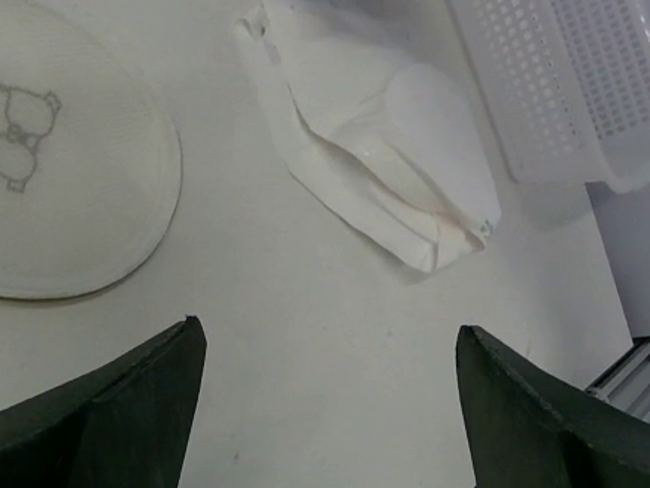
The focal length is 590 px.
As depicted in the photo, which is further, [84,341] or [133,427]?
[84,341]

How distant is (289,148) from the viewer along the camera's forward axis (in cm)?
39.9

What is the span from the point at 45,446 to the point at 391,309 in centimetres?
36.1

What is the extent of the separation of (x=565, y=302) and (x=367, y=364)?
0.985ft

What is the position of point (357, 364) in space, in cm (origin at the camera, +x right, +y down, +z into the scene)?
(2.2, 8.2, 39.2)

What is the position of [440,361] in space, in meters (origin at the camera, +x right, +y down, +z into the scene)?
(0.090, 0.092, 0.447)

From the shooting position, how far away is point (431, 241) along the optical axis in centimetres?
43.2

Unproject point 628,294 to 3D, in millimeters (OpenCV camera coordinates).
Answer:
(393, 66, 733)

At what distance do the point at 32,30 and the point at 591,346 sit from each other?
578 mm

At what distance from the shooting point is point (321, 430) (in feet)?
1.182

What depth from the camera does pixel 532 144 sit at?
0.541m

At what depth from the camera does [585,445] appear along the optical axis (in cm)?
7.1

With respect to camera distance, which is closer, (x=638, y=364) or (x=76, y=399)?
(x=76, y=399)

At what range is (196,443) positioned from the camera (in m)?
0.307

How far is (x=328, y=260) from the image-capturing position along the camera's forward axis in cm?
39.8

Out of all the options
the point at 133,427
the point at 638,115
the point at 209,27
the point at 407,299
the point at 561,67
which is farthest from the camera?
the point at 638,115

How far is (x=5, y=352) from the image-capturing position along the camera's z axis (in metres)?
0.262

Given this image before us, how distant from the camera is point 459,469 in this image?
0.435 metres

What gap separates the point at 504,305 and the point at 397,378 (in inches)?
6.33

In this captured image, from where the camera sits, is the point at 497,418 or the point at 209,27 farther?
the point at 209,27

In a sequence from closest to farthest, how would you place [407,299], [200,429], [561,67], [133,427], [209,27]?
1. [133,427]
2. [200,429]
3. [209,27]
4. [407,299]
5. [561,67]

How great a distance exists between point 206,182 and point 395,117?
14.3 centimetres
